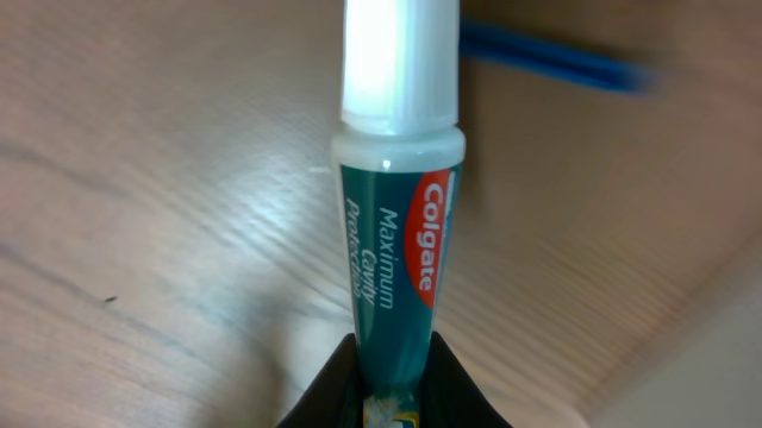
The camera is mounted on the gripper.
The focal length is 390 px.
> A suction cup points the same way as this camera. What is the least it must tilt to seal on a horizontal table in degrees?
21 degrees
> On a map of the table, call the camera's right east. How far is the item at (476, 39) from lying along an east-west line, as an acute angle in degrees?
12 degrees
